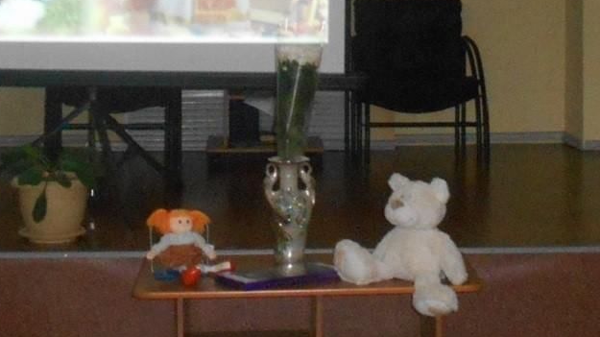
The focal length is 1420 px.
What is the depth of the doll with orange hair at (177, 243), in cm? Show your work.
Endpoints: (145, 256), (218, 256)
Real span ≈ 18.1 cm
Span in pixels = 218 - 145 = 73 px
Distance from the camera = focal length * real span / span in pixels = 1420 * 18.1 / 73 = 352.1 cm
